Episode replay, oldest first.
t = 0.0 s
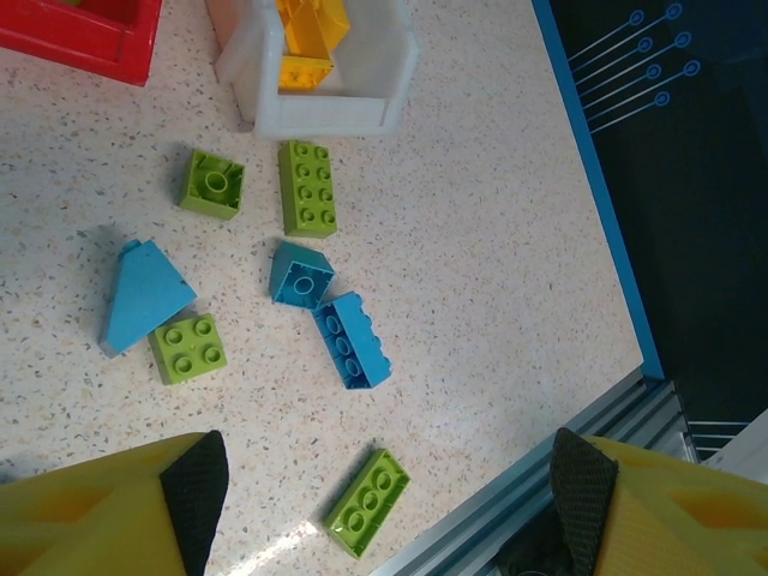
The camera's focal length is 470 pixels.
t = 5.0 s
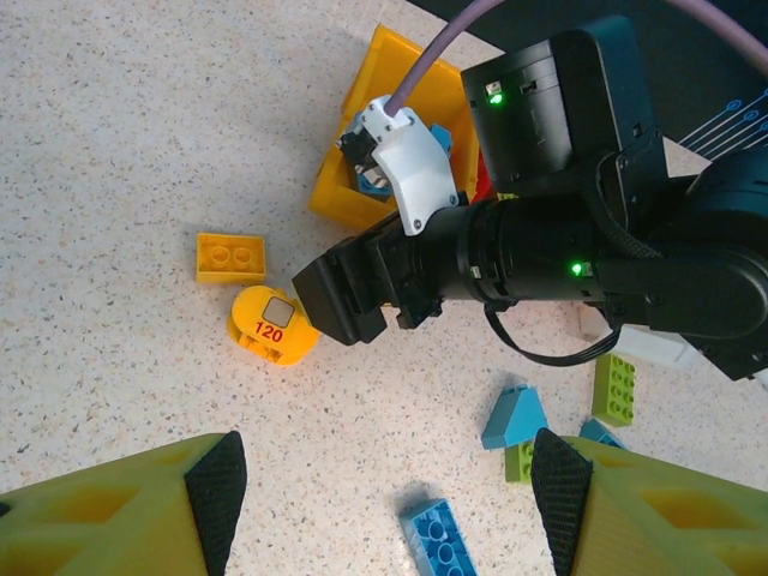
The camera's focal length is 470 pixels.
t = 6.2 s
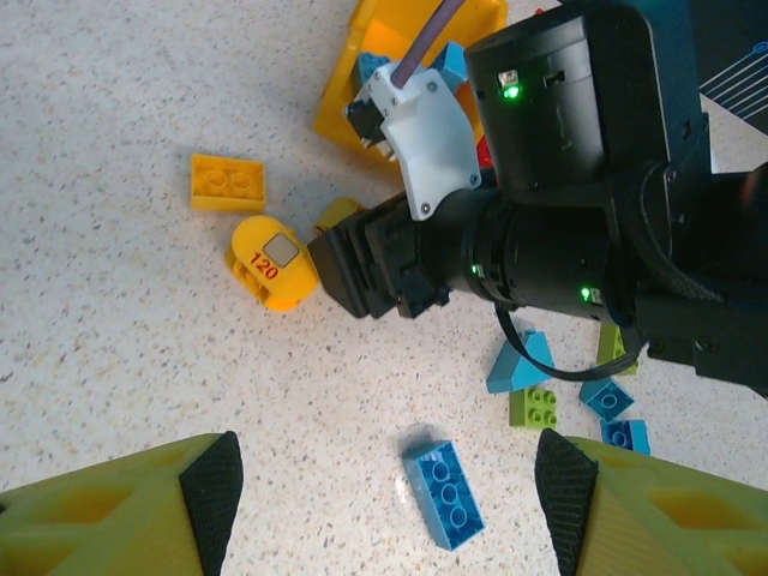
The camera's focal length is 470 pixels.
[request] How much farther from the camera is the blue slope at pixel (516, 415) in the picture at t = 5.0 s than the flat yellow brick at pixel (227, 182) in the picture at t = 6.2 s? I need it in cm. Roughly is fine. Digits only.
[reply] 6
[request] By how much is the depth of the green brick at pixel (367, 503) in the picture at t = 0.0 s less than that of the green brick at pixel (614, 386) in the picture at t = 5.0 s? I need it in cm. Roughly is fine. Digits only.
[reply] 13
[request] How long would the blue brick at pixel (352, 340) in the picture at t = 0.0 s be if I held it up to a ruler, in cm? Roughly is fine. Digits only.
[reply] 6
